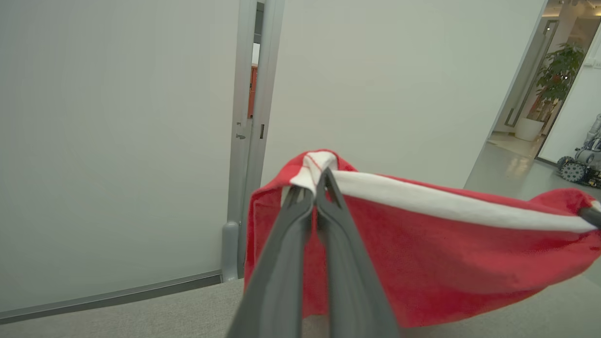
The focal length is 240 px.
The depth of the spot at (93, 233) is 48.6 cm.
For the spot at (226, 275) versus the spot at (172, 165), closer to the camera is the spot at (172, 165).
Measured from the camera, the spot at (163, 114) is 44.6 cm away.
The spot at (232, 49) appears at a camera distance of 44.4 cm.
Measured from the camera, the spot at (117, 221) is 49.6 cm away.
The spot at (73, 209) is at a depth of 45.2 cm.
